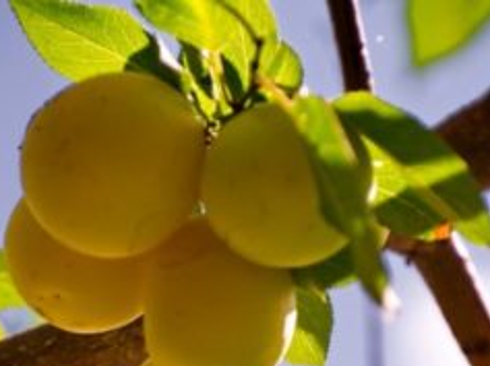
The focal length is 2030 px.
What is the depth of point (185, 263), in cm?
33.8
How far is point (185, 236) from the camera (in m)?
0.34
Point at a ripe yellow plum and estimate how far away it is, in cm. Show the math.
Position in the image: (112, 164)
Opposite edges: (44, 226), (182, 98)
Span in the image = √((182 − 44)² + (226 − 98)²) = 188 px
Physical span ≈ 3.1 cm
Depth = focal length × physical span ÷ span in the image = 2030 × 3.1 ÷ 188 = 33.5 cm
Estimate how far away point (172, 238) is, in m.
0.34
